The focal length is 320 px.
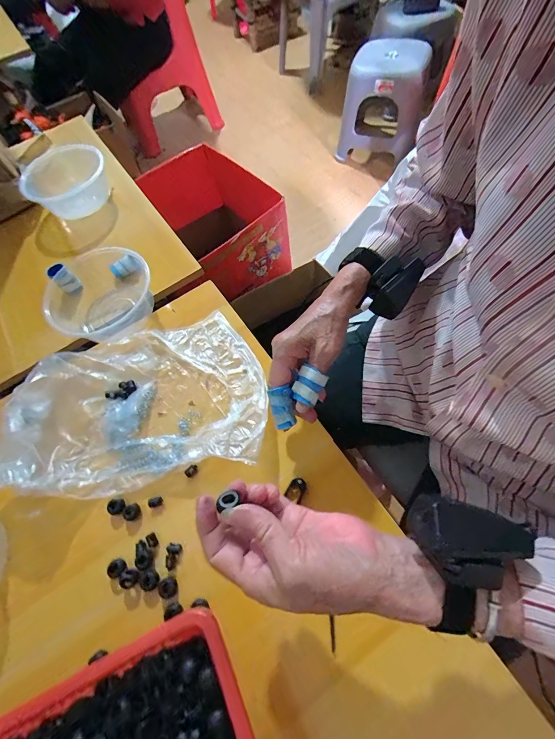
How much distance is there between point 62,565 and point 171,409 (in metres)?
0.192

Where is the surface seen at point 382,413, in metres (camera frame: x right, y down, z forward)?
(0.137, 0.058, 0.420)

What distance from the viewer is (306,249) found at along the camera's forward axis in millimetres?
1174

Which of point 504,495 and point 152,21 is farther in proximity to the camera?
point 152,21

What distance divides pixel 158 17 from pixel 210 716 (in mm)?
1874

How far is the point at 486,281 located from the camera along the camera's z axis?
21.8 cm

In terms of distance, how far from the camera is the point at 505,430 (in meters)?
0.251

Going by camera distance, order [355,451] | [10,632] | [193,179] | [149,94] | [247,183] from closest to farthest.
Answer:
1. [10,632]
2. [355,451]
3. [193,179]
4. [247,183]
5. [149,94]

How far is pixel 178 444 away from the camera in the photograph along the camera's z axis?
371mm

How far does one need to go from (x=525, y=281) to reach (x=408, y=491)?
32.8cm

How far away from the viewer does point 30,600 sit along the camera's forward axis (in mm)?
326

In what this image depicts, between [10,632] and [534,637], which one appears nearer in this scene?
[534,637]

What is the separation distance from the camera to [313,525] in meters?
0.238

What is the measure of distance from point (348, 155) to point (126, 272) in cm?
122.2

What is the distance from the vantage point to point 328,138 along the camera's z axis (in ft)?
5.763

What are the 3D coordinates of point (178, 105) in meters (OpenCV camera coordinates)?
(-0.493, -1.309, 1.580)

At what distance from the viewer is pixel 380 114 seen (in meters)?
1.423

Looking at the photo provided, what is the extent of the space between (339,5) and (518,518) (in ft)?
6.451

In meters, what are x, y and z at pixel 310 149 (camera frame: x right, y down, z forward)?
(0.176, -1.177, 1.697)

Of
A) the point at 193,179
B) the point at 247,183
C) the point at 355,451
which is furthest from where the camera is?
the point at 247,183

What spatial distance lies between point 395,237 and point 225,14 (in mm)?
2602

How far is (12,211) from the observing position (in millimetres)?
586

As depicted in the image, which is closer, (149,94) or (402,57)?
(402,57)
